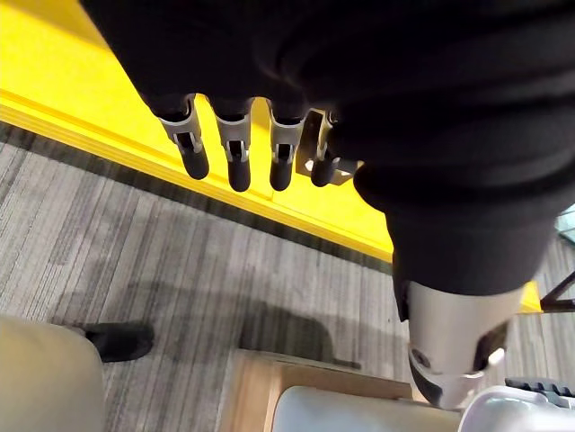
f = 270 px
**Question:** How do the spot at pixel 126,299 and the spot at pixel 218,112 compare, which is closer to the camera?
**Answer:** the spot at pixel 218,112

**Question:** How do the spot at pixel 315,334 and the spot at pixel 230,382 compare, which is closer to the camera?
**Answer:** the spot at pixel 230,382

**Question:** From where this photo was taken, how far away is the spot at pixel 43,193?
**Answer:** approximately 49.4cm

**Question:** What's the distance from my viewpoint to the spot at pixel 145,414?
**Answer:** approximately 47.8cm

